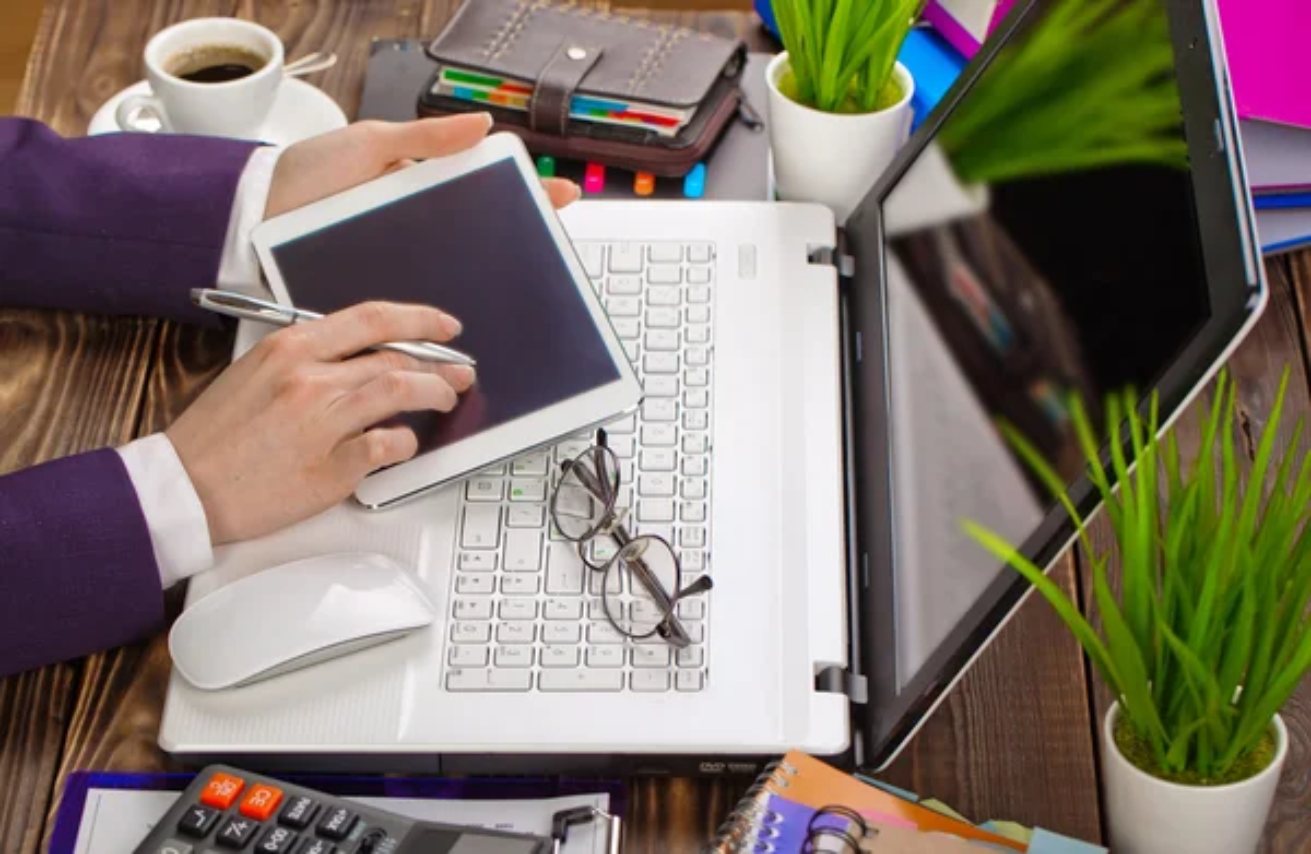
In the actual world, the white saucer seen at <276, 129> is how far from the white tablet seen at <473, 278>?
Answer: Roughly 0.2 m.
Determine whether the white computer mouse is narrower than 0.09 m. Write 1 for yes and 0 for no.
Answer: 1
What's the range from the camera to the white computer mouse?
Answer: Roughly 1.2 m.
